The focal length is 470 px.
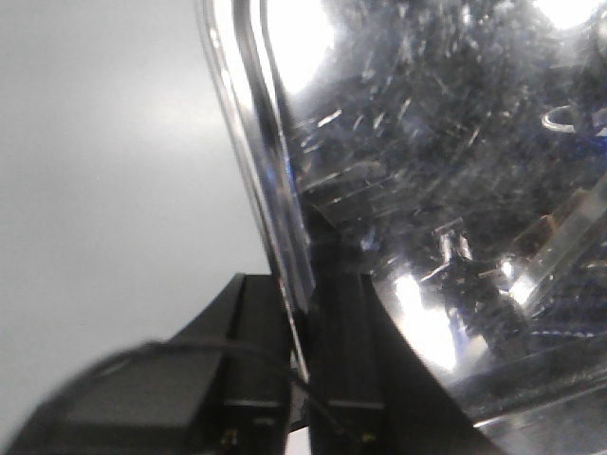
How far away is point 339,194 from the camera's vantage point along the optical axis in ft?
0.481

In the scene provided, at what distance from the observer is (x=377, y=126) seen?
0.142m

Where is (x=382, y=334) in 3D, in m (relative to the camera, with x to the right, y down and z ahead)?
(0.018, 0.026, 0.096)

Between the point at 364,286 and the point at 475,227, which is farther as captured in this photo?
the point at 475,227

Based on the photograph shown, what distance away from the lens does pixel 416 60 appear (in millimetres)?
137

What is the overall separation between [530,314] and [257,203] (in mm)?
100

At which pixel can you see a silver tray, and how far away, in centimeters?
(427, 171), 14.6 centimeters

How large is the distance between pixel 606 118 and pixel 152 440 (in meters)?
0.160

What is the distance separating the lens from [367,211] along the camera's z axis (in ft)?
0.491

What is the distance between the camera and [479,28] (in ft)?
0.443

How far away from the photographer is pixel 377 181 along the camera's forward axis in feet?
0.482

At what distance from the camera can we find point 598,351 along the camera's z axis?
0.539ft

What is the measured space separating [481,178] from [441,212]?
16 millimetres

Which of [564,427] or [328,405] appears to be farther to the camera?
[564,427]

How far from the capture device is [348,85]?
0.138 metres

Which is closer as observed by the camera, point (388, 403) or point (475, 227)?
point (388, 403)

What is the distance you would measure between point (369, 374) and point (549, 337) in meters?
0.113

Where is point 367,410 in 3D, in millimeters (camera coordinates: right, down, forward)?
(12, 32, 74)
